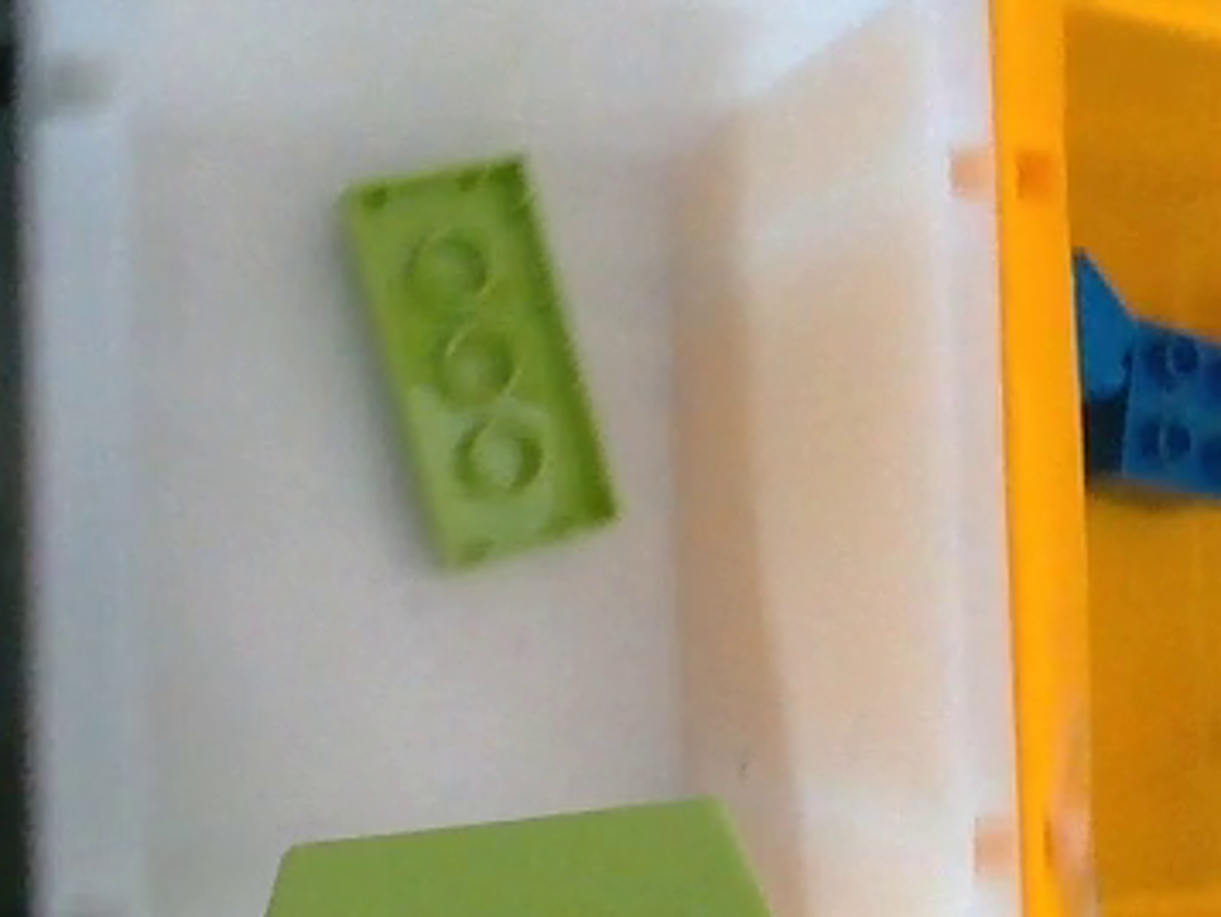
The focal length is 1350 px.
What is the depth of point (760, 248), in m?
0.218
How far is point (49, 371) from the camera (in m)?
0.138
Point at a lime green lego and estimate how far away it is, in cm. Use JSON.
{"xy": [449, 241], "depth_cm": 22.0}
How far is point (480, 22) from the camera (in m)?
0.184
